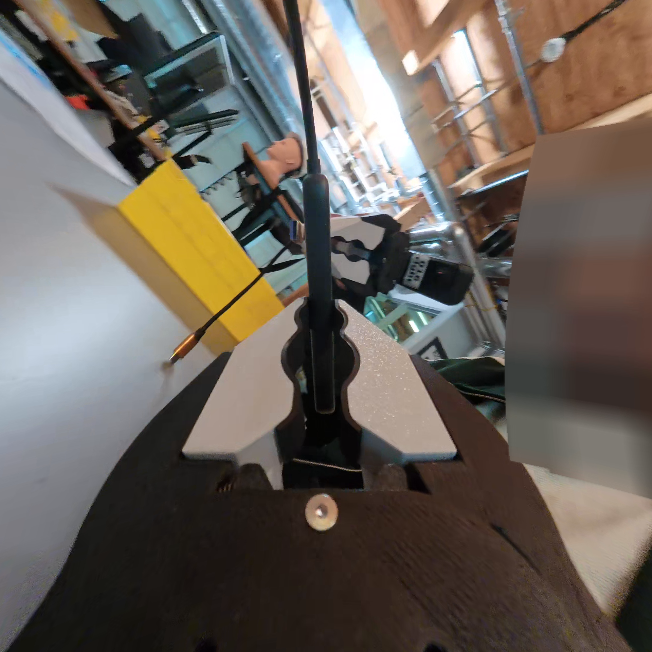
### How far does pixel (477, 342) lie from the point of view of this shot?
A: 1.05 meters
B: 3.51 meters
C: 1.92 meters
B

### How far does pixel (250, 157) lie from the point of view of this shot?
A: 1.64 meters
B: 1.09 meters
A

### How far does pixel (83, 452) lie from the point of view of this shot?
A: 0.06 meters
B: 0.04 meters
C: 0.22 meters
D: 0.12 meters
D

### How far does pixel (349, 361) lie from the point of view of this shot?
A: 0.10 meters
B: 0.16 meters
A

